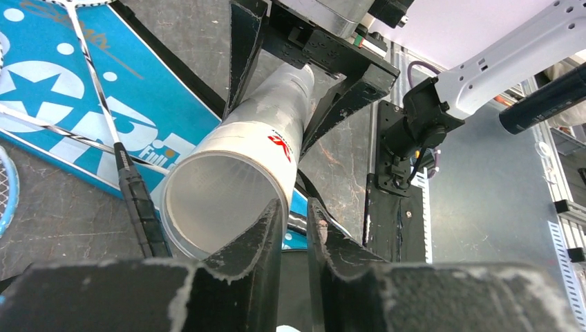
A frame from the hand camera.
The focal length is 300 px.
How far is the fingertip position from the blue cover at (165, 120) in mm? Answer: roughly 318 mm
